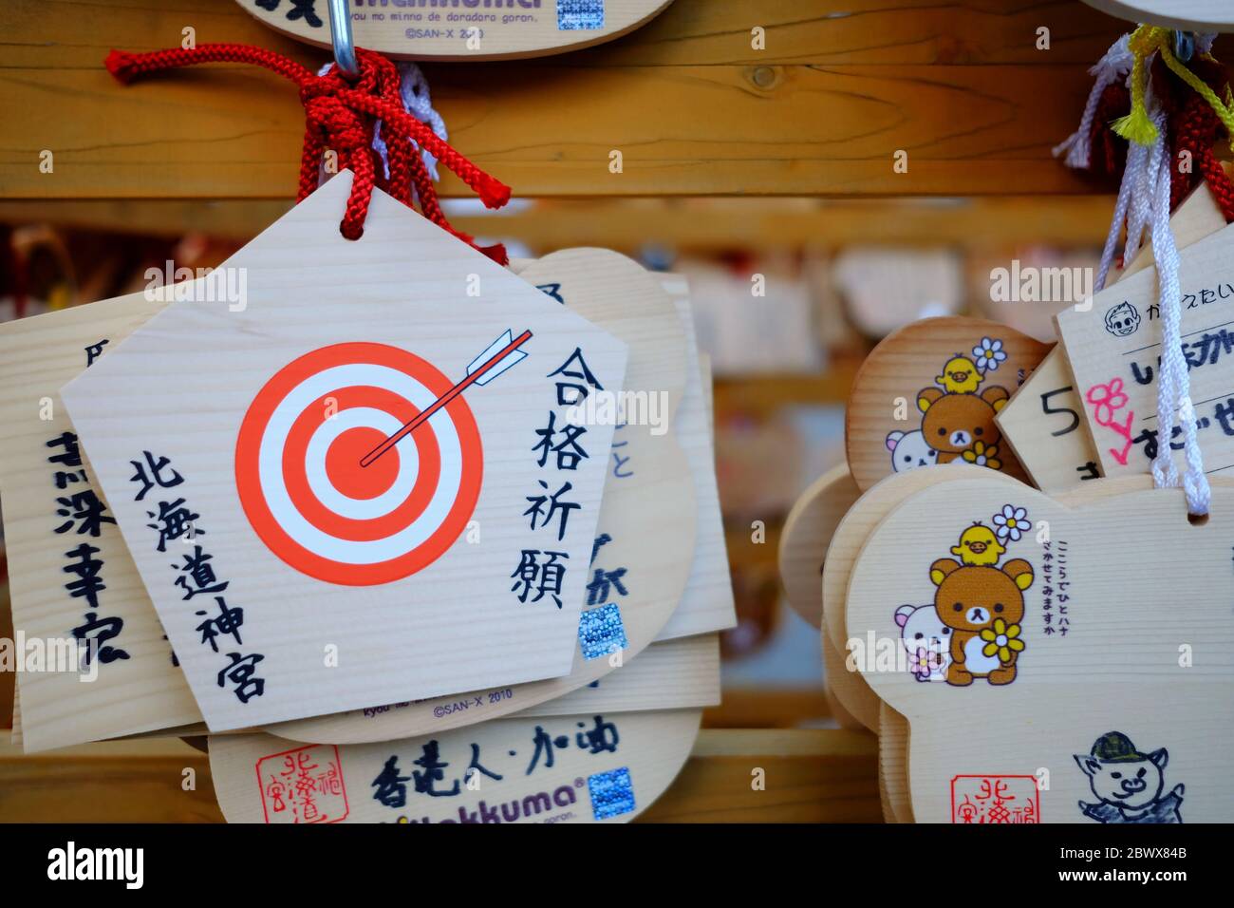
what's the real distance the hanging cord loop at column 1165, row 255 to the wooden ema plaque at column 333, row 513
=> 14.6 cm
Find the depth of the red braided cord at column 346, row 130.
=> 22.7 cm
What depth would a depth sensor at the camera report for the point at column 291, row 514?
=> 22.0 cm
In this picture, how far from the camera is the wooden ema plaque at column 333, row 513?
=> 22.2 cm
